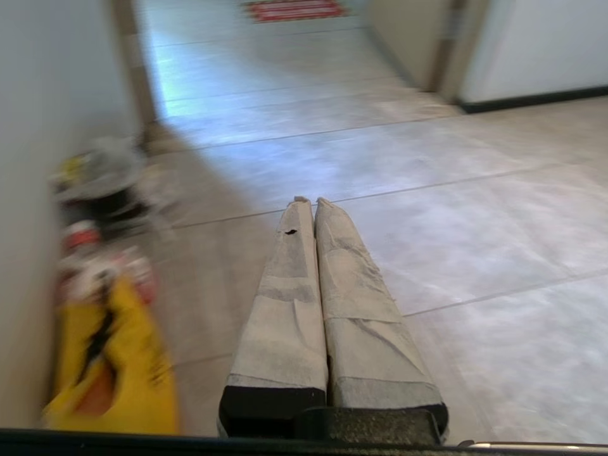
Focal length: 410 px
Prompt: Estimate the distance between the camera and the spot at (x=188, y=186).
Response: Approximately 1.24 m

Prompt: Tell me the distance from the viewpoint to the spot at (x=194, y=231).
Response: Approximately 1.10 m

Prompt: Tell me which of the spot at (x=356, y=45) and the spot at (x=85, y=399) sits nearer to the lens.
Response: The spot at (x=85, y=399)

Prompt: The spot at (x=405, y=189) and the spot at (x=293, y=72): which one is nearer to the camera?
Response: The spot at (x=405, y=189)

Prompt: What distance separates the spot at (x=522, y=107) from the camera?
Response: Approximately 1.70 m

Prompt: Now find how far the spot at (x=405, y=189) is from the spot at (x=85, y=399).
Response: Approximately 1.02 m

Prompt: Roughly how far is the spot at (x=194, y=231) from the spot at (x=293, y=72) in the actual scene?
Response: Approximately 1.06 m

